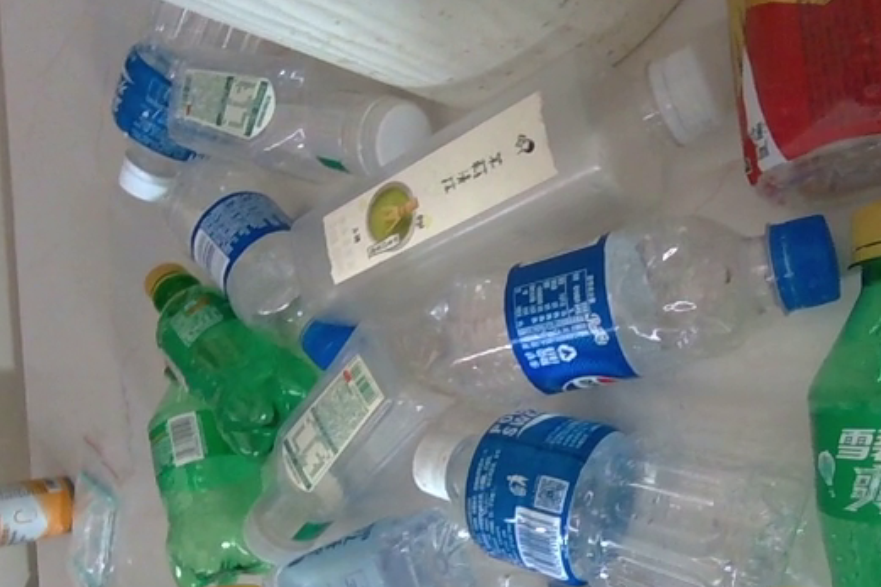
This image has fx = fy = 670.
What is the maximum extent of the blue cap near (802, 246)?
about 2.8 cm
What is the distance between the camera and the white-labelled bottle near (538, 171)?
about 24.2 cm
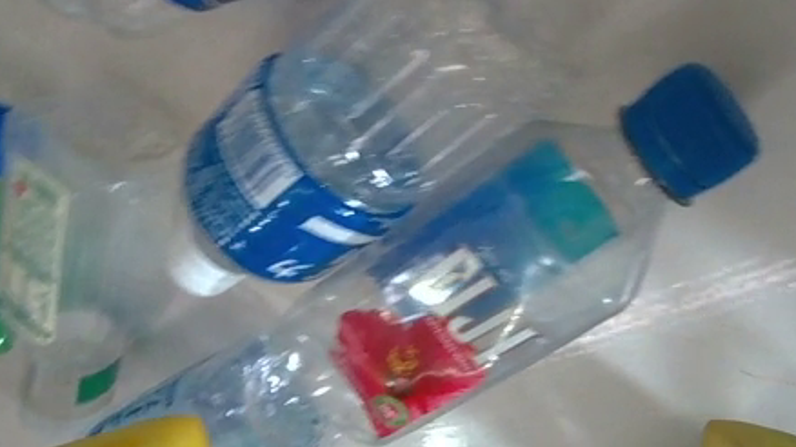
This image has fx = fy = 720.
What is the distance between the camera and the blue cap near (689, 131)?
about 16.9 cm
